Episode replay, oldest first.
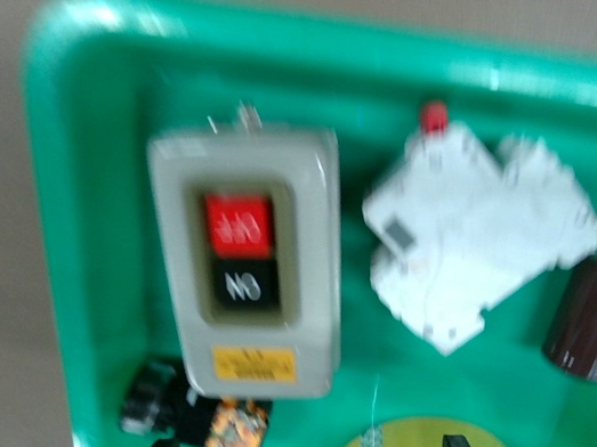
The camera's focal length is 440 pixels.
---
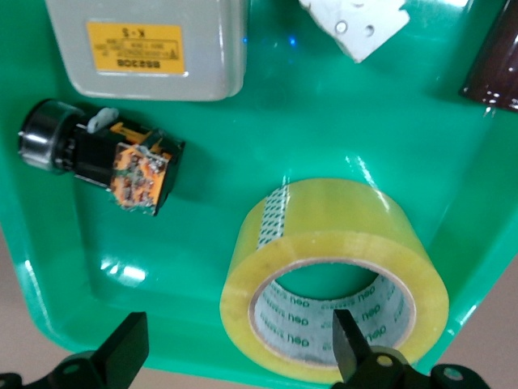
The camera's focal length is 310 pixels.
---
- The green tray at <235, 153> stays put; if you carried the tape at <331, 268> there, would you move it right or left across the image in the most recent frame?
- Left
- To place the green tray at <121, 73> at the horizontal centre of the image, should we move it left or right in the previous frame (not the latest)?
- Right
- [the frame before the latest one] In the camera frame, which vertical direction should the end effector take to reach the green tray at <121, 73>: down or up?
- Up
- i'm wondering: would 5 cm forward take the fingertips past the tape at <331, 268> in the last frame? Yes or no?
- Yes
